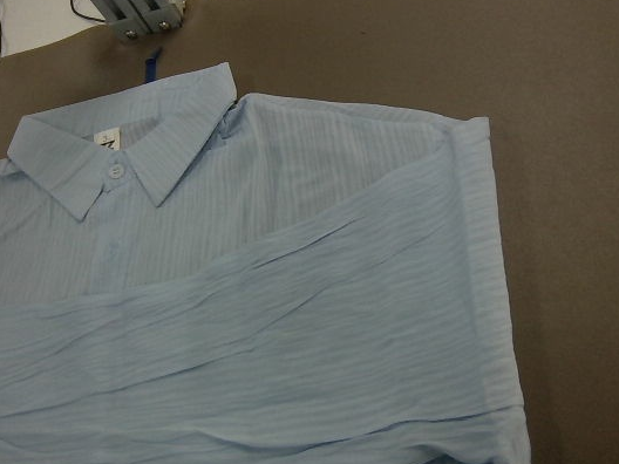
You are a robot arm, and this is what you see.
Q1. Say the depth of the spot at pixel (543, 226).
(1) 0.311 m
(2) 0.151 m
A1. 1

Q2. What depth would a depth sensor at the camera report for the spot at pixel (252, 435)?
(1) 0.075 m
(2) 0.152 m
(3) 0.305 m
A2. 3

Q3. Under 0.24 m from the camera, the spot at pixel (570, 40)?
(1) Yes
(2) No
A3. 2

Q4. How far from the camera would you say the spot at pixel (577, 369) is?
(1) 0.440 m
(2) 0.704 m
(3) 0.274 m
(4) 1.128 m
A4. 3

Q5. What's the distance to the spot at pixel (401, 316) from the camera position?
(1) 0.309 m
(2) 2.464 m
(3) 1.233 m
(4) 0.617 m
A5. 1

